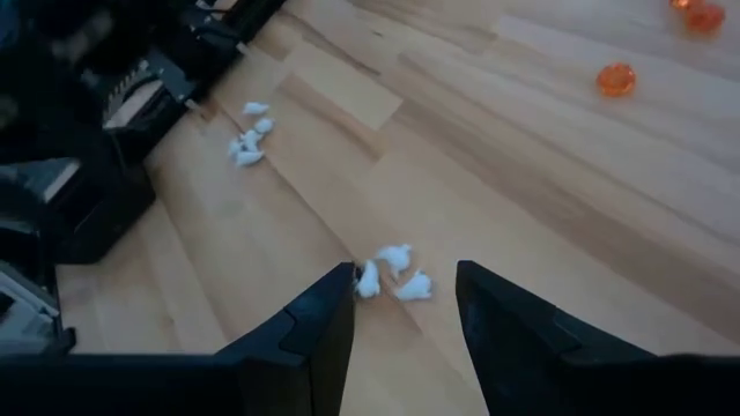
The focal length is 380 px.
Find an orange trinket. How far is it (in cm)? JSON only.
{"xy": [618, 79], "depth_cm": 26.3}
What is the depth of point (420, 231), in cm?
29.4
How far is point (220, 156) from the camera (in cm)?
45.6
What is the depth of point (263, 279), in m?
0.345
